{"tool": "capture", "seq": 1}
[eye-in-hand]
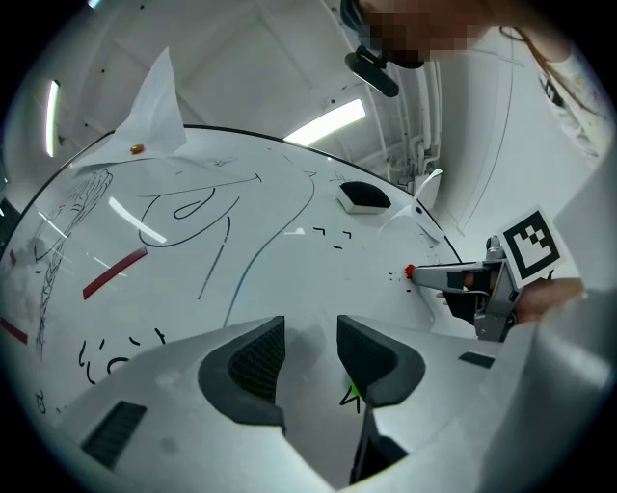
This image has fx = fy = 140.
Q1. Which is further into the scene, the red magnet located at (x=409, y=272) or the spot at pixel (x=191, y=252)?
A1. red magnet located at (x=409, y=272)

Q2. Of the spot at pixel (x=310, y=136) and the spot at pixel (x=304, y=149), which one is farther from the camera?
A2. spot at pixel (x=310, y=136)

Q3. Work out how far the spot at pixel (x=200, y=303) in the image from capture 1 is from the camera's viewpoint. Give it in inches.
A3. 3.6

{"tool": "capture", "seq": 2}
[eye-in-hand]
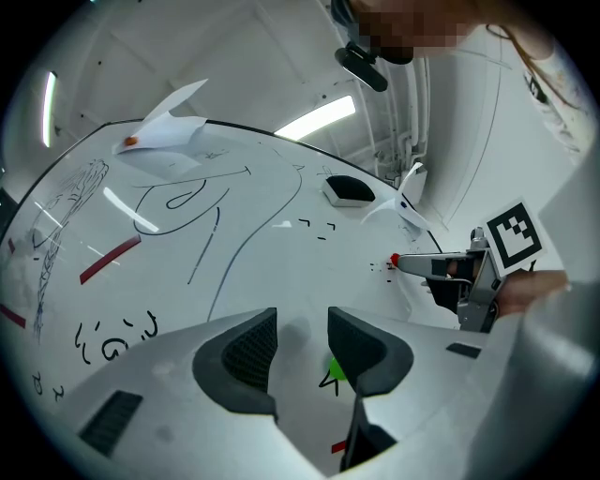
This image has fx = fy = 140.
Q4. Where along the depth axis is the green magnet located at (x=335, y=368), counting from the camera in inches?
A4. 3.8

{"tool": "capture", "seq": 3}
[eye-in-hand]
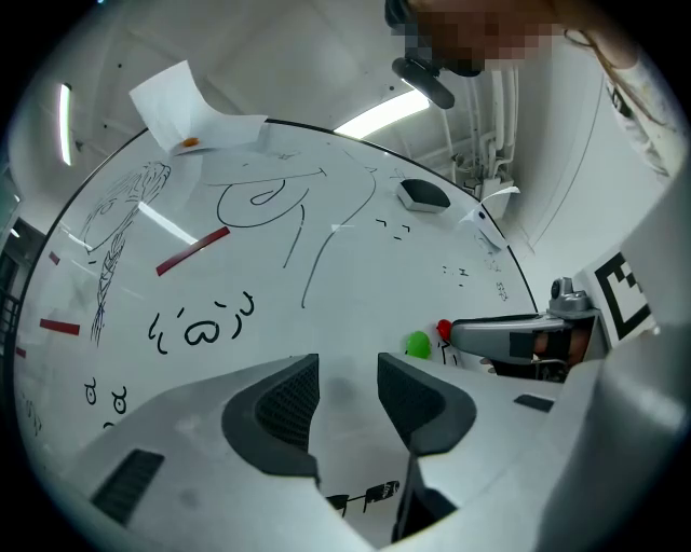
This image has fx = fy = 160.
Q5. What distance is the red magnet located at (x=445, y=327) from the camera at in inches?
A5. 6.0

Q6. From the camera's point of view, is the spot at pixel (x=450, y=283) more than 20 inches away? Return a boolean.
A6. False

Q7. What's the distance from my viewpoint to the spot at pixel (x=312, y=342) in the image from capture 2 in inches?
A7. 4.3

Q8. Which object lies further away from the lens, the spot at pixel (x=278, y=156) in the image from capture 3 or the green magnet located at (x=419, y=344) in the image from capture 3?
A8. spot at pixel (x=278, y=156) in the image from capture 3

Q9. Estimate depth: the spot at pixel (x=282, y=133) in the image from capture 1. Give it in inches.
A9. 70.5

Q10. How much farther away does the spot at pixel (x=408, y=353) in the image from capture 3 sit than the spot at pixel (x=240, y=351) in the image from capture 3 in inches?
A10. 1.4

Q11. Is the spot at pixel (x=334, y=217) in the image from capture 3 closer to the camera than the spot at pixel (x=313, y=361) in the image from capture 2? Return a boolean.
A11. False

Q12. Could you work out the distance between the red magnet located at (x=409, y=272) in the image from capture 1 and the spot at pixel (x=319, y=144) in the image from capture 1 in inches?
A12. 83.9

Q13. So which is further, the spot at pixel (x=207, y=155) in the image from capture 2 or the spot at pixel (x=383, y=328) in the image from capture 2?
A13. spot at pixel (x=207, y=155) in the image from capture 2

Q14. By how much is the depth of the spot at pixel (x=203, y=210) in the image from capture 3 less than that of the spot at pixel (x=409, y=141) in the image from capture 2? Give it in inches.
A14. 52.6

